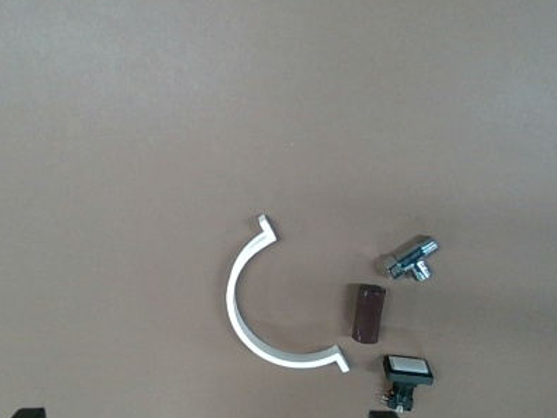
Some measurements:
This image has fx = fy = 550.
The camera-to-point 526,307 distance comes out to 0.62 m.
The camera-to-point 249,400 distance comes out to 0.64 m.
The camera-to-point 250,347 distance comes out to 0.61 m.
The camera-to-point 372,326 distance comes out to 0.60 m.
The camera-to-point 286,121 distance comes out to 0.59 m.
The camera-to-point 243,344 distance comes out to 0.63 m.
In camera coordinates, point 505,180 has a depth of 0.60 m.
